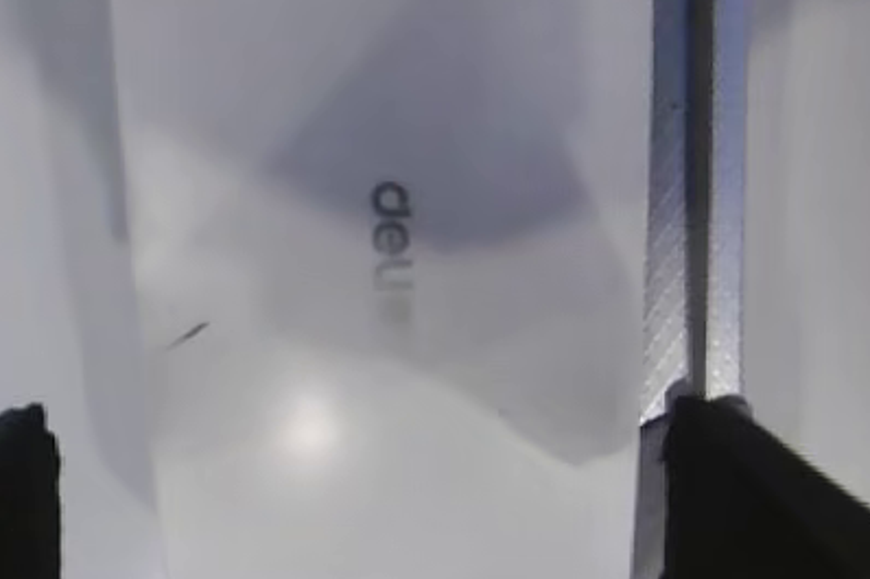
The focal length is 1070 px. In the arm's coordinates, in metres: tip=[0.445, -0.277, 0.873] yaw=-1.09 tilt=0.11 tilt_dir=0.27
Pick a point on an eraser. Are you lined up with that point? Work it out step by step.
Eraser: pixel (377, 197)
Going straight down, the gripper lands at: (353, 422)
Gap right in the picture ≈ 0.003 m
Gap up in the picture ≈ 0.029 m
Picture right, in the arm's axes = (cos(yaw), sin(yaw)) = (cos(-1.09), sin(-1.09)) = (0.462, -0.887)
Picture up, in the arm's axes = (-sin(yaw), cos(yaw)) = (0.887, 0.462)
Move = gap right · picture right + gap up · picture up = 0.003 · (0.462, -0.887) + 0.029 · (0.887, 0.462) = (0.027, 0.011) m
Goal = tip + move = (0.445, -0.277) + (0.027, 0.011) = (0.472, -0.266) m
Distance to move = √(0.027² + 0.011²) = 0.029 m
Lined up (within 0.02 m)? 0.029 ≥ 0.02, so no
